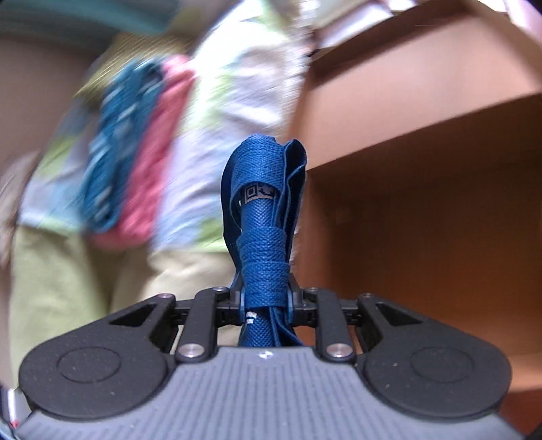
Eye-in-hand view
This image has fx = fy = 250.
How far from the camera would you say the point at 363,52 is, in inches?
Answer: Depth: 12.3 inches.
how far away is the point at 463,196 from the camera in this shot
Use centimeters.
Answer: That's 23.5 centimeters.
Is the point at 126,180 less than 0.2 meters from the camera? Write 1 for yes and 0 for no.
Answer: 0
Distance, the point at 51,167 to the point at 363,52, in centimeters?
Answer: Somewhere around 114.3 centimeters.
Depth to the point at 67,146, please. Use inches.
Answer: Roughly 32.4 inches from the viewpoint.
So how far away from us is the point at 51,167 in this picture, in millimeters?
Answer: Approximately 767 millimeters.
